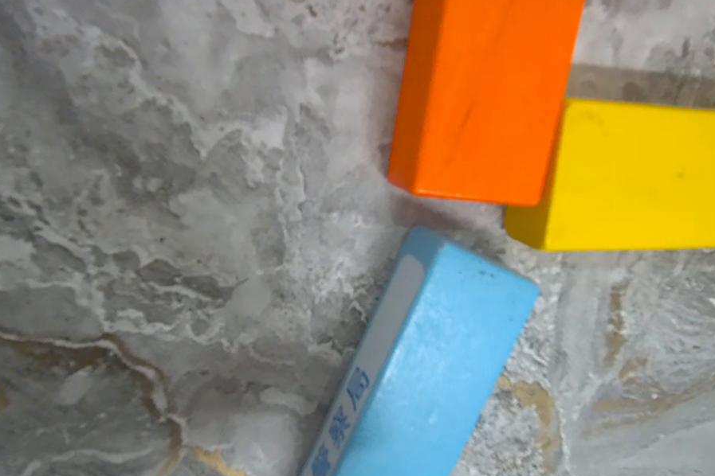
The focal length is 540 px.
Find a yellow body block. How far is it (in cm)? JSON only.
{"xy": [659, 179], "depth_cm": 11.5}
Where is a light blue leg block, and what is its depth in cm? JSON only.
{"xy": [452, 312], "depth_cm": 11.0}
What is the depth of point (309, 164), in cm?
10.7
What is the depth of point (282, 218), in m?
0.11
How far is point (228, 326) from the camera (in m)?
0.11
